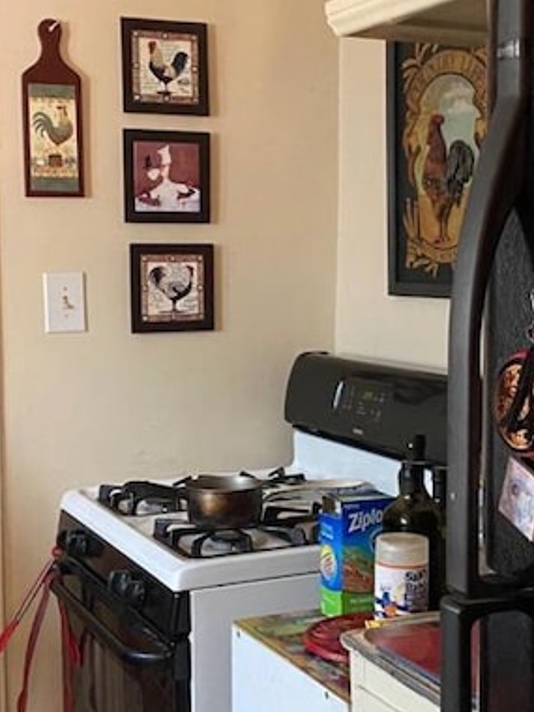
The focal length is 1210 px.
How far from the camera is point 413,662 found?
1357mm

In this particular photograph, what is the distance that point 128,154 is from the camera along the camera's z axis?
2643 mm

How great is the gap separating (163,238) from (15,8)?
58 centimetres

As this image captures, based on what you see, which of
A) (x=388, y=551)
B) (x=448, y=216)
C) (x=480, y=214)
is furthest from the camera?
(x=448, y=216)

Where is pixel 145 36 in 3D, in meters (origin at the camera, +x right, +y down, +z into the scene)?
(-0.27, -0.70, 2.64)

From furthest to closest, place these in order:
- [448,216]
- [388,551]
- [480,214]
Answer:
[448,216] → [388,551] → [480,214]

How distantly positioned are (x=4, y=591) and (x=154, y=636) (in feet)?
2.45

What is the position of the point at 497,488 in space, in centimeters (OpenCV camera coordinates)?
(19, 11, 99)

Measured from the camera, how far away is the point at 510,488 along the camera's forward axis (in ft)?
3.19

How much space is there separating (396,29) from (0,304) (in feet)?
4.01

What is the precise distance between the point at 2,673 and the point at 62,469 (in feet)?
1.54

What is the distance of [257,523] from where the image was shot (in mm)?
2178

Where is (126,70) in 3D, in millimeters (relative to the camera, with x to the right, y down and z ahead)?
(-306, -620, 2631)

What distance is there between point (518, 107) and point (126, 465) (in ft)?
6.17

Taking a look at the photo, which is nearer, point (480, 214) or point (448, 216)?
point (480, 214)

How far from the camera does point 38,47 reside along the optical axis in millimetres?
2564

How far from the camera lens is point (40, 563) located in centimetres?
265

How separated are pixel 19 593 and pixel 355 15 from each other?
156 centimetres

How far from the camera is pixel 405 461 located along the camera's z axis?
1.89m

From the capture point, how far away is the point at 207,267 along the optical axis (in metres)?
2.74

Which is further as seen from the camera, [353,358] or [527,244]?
[353,358]

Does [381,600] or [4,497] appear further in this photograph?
[4,497]

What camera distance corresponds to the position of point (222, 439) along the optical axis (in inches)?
110
